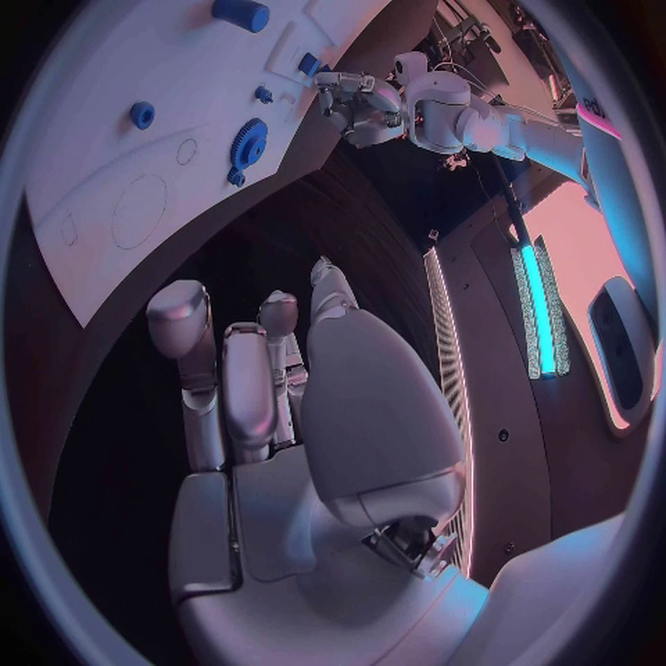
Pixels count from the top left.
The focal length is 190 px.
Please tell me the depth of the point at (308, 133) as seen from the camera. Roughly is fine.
Approx. 13 inches.

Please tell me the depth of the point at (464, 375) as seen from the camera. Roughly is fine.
Approx. 59 inches.

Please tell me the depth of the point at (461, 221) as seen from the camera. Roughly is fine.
Approx. 91 inches.

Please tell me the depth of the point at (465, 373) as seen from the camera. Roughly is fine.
Approx. 59 inches.

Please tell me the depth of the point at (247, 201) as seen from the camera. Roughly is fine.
Approx. 13 inches.

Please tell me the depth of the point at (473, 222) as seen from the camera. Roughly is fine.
Approx. 81 inches.

